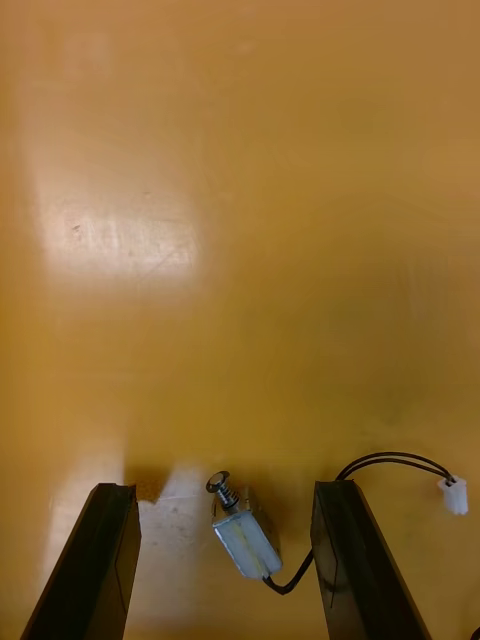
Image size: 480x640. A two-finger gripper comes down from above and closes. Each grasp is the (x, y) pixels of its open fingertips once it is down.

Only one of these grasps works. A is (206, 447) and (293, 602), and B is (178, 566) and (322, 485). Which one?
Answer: B

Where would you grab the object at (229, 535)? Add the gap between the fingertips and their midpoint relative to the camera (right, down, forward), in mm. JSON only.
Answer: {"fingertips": [[197, 557], [306, 502]], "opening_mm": 35, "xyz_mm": [6, 61, 108]}

